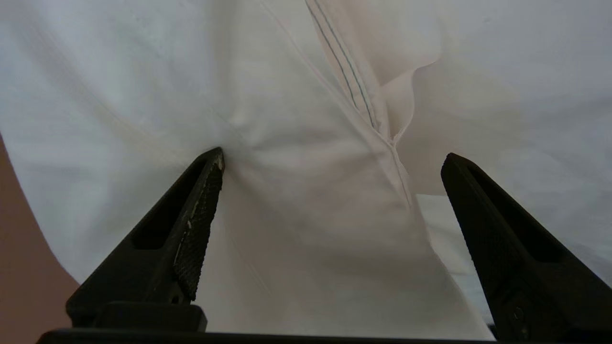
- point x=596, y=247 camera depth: 16.5 cm.
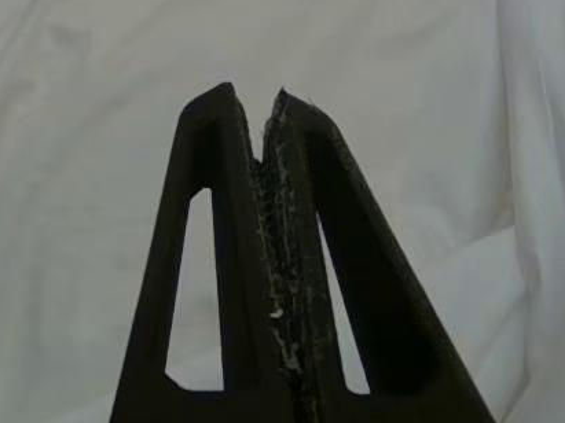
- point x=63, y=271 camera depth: 36.4 cm.
